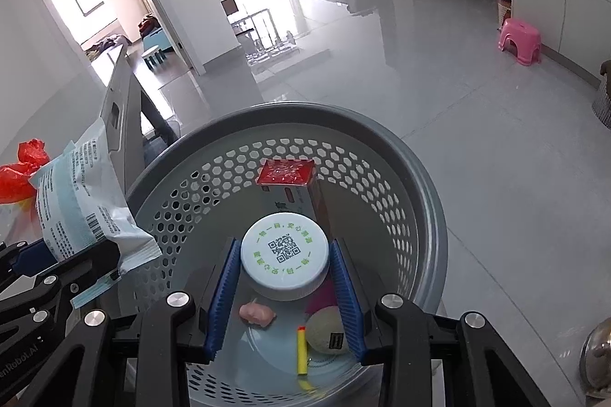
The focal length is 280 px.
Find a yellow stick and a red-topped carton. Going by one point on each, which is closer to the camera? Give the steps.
Yellow stick: pixel (302, 350), depth ~ 31.2 cm
Red-topped carton: pixel (285, 174), depth ~ 26.7 cm
Compare the depths: 26.7 < 31.2
Closer to the camera: red-topped carton
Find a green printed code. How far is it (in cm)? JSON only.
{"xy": [283, 255], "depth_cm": 11.5}
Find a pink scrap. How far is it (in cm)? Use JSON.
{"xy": [256, 313], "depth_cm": 35.4}
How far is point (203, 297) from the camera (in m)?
0.082
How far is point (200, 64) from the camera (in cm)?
214.9
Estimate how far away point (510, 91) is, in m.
1.086
